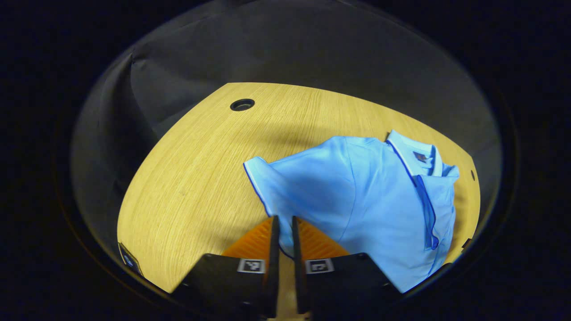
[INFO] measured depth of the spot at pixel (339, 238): 12.6 cm
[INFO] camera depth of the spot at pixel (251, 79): 30.5 cm
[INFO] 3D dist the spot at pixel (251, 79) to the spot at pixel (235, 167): 28.4 cm
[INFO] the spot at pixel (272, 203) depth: 14.6 cm
